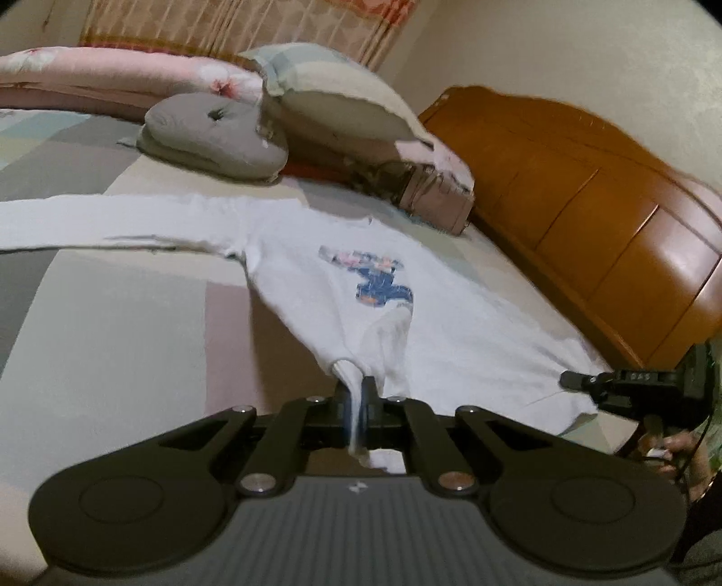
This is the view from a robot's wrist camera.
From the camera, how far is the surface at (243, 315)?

Looks like 12.3in.

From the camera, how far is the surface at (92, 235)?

Looks like 10.8in.

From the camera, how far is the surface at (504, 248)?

Looks like 41.6in.

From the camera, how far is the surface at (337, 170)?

Looks like 33.8in.

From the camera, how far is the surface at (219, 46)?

Looks like 65.0in.

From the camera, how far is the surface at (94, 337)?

Looks like 8.0in.

